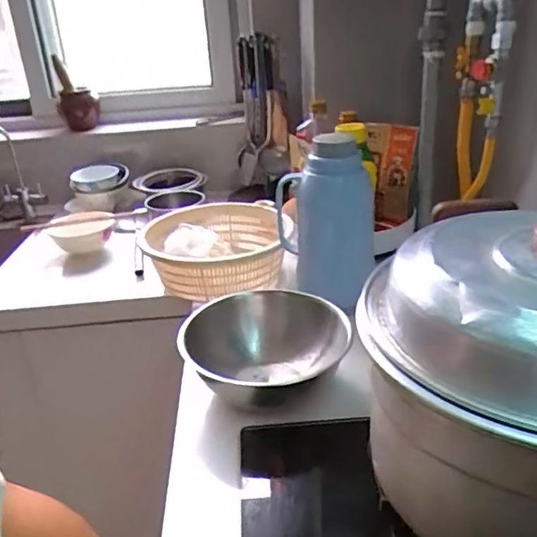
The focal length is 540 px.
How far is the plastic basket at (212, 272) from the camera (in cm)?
104.2
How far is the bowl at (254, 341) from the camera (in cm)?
72.1
